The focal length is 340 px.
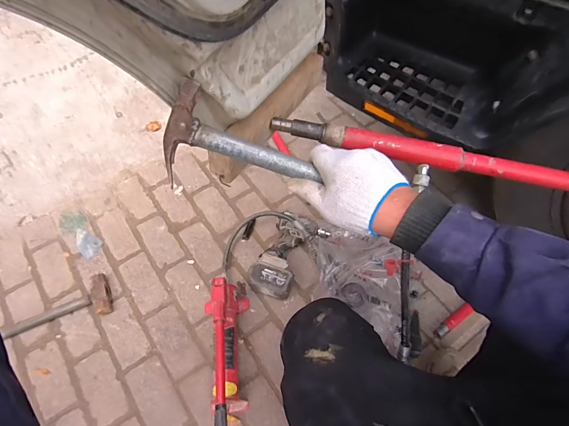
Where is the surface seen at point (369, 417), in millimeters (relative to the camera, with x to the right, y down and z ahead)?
(127, 304, 491)

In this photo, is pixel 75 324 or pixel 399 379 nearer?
pixel 399 379

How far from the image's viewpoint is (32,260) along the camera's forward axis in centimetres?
102.9

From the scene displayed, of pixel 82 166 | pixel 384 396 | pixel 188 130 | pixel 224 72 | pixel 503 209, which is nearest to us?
pixel 188 130

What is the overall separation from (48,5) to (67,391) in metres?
0.902

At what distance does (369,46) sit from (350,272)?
1.926ft

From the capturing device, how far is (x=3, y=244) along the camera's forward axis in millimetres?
1055

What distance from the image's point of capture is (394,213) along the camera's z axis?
37.9cm

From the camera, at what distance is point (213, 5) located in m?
0.330

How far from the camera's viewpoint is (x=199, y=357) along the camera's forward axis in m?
0.867

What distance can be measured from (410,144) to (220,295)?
21.61 inches

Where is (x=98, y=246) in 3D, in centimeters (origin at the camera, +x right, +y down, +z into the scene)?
(-57.8, 10.5, 105.0)

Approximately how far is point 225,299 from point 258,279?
110mm

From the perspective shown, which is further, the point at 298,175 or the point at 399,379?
the point at 399,379

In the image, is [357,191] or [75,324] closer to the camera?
[357,191]

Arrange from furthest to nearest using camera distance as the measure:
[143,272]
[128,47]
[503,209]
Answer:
[143,272] > [503,209] > [128,47]

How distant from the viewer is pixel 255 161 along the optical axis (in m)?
0.417

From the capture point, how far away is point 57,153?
3.928 feet

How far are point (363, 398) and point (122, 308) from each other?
0.719 metres

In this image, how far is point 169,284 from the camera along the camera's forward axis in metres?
0.976

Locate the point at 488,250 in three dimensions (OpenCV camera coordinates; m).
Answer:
(0.204, 0.038, 0.341)

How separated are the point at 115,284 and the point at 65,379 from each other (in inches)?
10.33

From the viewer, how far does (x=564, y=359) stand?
29.8cm
